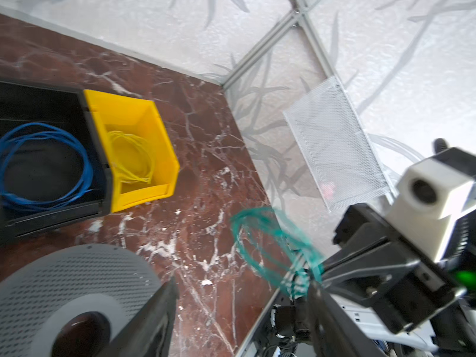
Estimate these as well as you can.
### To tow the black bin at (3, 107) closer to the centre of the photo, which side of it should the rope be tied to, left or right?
right

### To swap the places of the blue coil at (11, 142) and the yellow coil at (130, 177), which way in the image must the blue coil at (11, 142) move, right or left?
right

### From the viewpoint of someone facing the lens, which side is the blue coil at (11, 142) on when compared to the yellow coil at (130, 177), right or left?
right

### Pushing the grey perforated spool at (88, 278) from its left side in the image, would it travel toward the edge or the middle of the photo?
the middle

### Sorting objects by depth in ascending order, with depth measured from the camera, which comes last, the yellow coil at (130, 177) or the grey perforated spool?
the yellow coil

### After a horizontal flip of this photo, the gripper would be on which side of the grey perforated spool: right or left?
left

